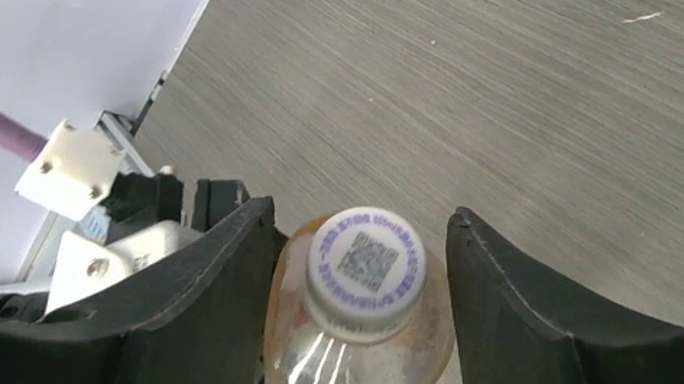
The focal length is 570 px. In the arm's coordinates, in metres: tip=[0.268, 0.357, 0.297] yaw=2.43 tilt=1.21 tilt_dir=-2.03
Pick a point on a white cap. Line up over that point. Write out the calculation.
White cap: pixel (368, 257)
Spot straight below the gripper: (357, 216)
Error right in the image ≈ 0.009 m
Error up in the image ≈ -0.012 m
Image right, in the arm's axes = (cos(yaw), sin(yaw)) = (cos(2.43), sin(2.43)) = (-0.757, 0.653)
Image up, in the arm's axes = (-sin(yaw), cos(yaw)) = (-0.653, -0.757)
Move = error right × image right + error up × image up = 0.009 × (-0.757, 0.653) + (-0.012) × (-0.653, -0.757) = (0.001, 0.015) m
Target = tip + move = (0.268, 0.357) + (0.001, 0.015) = (0.269, 0.372) m
Distance to move = √(0.001² + 0.015²) = 0.015 m
Lined up to begin with (within 0.02 m)? 0.015 < 0.02, so yes
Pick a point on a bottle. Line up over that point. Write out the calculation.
Bottle: pixel (360, 337)
Spot straight below the gripper: (357, 216)
Error right in the image ≈ 0.005 m
Error up in the image ≈ -0.030 m
Image right, in the arm's axes = (cos(yaw), sin(yaw)) = (cos(2.43), sin(2.43)) = (-0.757, 0.653)
Image up, in the arm's axes = (-sin(yaw), cos(yaw)) = (-0.653, -0.757)
Move = error right × image right + error up × image up = 0.005 × (-0.757, 0.653) + (-0.030) × (-0.653, -0.757) = (0.016, 0.026) m
Target = tip + move = (0.268, 0.357) + (0.016, 0.026) = (0.284, 0.383) m
Distance to move = √(0.016² + 0.026²) = 0.031 m
Lined up to begin with (within 0.02 m)? 0.031 ≥ 0.02, so no
